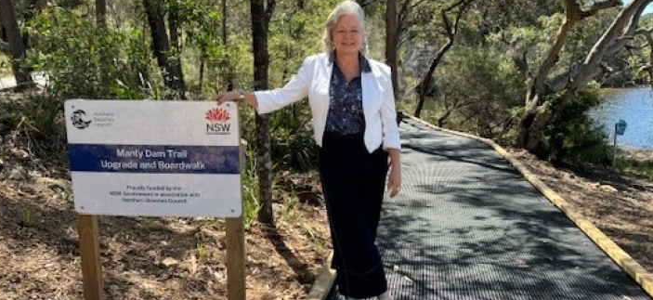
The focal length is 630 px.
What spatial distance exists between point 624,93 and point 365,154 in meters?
53.9

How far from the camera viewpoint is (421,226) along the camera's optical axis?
18.2ft

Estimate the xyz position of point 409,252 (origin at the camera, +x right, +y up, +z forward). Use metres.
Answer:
(0.63, -0.78, 4.76)

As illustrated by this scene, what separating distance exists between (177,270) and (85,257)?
940 mm

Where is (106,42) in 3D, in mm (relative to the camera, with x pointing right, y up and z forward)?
(-1820, 891, 5246)

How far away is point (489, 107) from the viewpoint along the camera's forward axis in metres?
21.6

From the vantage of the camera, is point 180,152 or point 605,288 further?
point 605,288

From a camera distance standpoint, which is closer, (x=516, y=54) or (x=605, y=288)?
(x=605, y=288)

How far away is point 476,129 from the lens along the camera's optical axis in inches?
840

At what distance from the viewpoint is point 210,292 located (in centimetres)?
391

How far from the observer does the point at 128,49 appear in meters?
5.47

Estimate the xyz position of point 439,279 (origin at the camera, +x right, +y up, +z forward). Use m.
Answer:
(0.76, -0.87, 4.20)

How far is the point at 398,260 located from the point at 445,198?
7.51 feet

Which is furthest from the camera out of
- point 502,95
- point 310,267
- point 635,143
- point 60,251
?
point 635,143

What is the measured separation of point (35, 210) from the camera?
14.0ft

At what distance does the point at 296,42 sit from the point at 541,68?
6.90m

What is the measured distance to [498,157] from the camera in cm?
1003

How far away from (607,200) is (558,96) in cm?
463

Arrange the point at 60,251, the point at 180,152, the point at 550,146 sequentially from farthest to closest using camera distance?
the point at 550,146 > the point at 60,251 > the point at 180,152

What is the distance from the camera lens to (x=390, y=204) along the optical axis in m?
6.34

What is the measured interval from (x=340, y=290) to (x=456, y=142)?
8.85 metres

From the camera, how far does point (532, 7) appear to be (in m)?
21.4

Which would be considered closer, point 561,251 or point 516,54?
point 561,251
